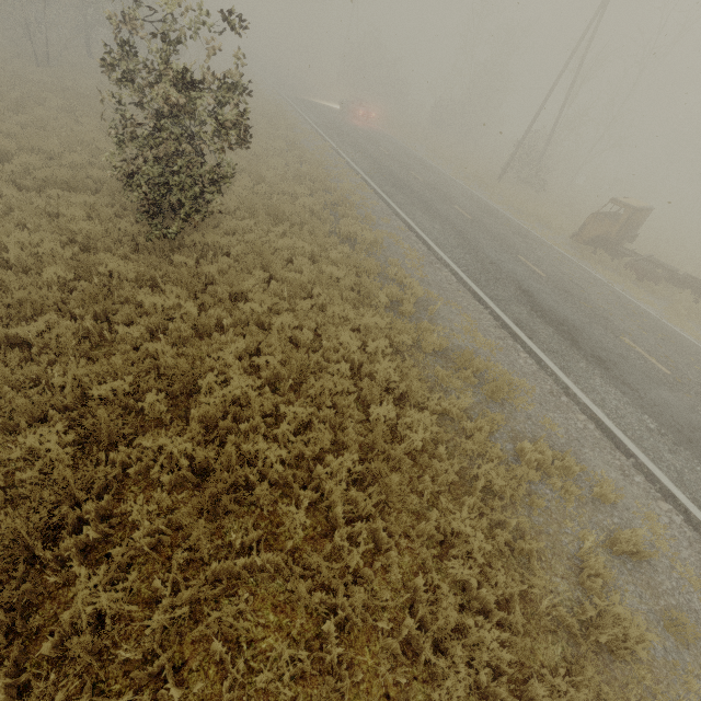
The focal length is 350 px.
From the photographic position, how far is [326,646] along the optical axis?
3992 mm

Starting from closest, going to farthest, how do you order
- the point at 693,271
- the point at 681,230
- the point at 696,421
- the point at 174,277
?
the point at 174,277 → the point at 696,421 → the point at 693,271 → the point at 681,230

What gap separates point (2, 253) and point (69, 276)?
4.25 ft

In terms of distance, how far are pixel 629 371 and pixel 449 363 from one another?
5.07 meters

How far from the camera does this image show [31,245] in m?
7.85

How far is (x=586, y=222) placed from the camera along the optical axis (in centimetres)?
1653

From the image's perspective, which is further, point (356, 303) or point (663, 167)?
point (663, 167)

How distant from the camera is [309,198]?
1266 centimetres

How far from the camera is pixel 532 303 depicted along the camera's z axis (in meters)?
10.9

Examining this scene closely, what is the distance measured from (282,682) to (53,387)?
17.3 feet

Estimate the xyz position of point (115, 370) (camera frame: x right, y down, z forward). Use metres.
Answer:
(-3.70, 0.32, 5.52)

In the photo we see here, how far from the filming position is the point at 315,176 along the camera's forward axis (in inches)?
602

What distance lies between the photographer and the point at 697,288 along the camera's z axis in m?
14.6

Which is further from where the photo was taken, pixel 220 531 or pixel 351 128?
pixel 351 128

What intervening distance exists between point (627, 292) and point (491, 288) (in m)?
7.45

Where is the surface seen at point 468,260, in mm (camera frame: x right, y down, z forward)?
(4207, -3229, 12523)

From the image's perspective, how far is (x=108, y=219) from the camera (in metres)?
9.45

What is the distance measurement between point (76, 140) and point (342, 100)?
27.0m

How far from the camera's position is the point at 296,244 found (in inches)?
420

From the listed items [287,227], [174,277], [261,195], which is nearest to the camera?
[174,277]

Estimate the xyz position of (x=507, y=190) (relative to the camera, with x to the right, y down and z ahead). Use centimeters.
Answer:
(1024, -1045, 2283)

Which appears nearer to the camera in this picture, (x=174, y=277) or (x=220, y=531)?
(x=220, y=531)
